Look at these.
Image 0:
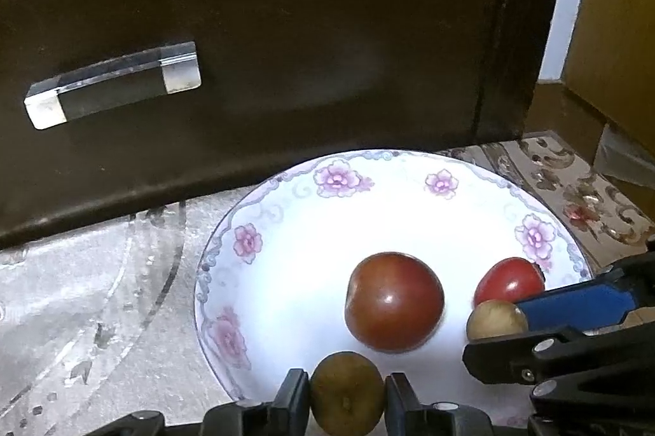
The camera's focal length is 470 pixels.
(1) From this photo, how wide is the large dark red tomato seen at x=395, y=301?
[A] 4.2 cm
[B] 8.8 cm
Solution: A
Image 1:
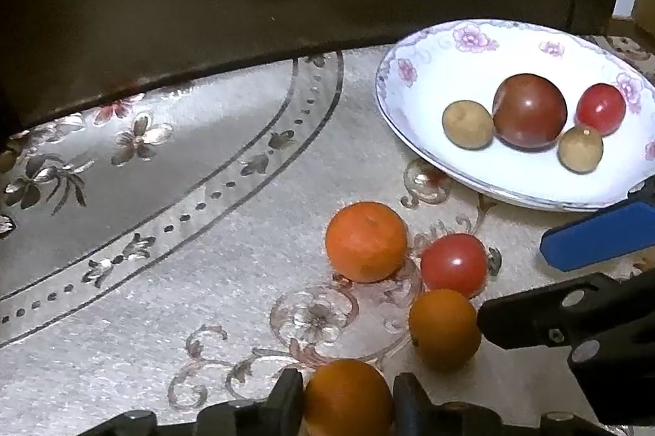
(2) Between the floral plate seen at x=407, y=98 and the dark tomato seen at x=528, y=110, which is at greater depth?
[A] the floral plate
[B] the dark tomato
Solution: A
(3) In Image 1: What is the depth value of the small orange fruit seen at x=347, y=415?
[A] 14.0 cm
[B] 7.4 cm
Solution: A
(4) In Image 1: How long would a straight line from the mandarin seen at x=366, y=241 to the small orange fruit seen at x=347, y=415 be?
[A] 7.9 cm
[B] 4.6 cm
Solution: A
